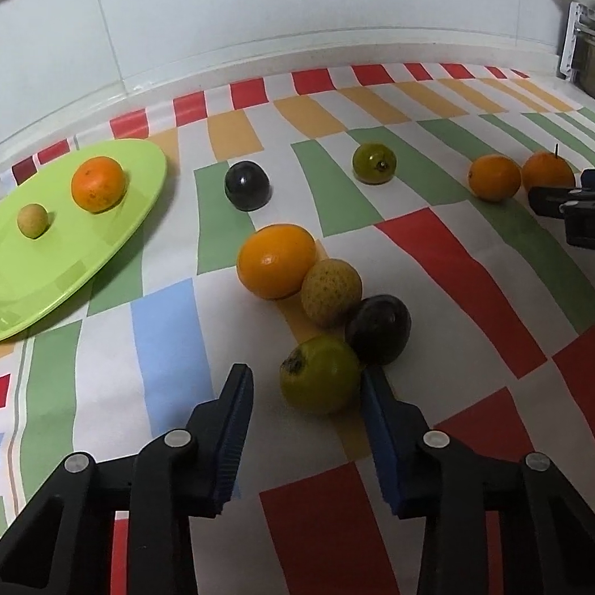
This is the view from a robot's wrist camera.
Is the yellow-green fruit located at (319, 374) too broad to fit between fingers with a 6 centimetres opening?
Answer: no
Using the small yellowish fruit located at (33, 220) as the anchor, which vertical direction in the image is the yellow-green fruit located at (319, 374)? Answer up or down.
Answer: down
Quick one: is the small yellowish fruit located at (33, 220) closer to the lens than the yellow-green fruit located at (319, 374), or farther?
Answer: farther
Is the small yellowish fruit located at (33, 220) to the left or right of the yellow-green fruit located at (319, 374) in the image?
Answer: left
In the photo, is the yellow-green fruit located at (319, 374) right or left of the lime-green plate located at (27, 292)?
Answer: right
Okay, so there's the yellow-green fruit located at (319, 374). Is the lime-green plate located at (27, 292) farther from the camera than that, or closer?
Answer: farther
